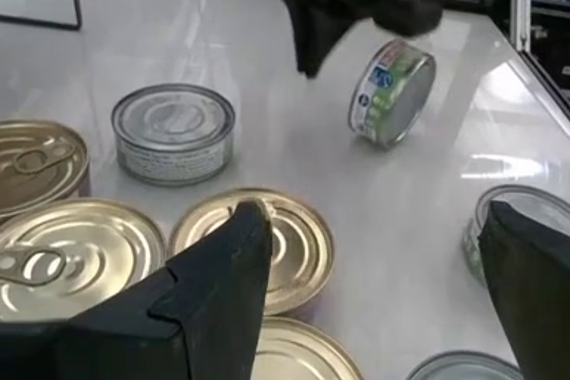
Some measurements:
[INFO] object width the silver-lidded tin at pixel x=173, y=118: 7.7 centimeters
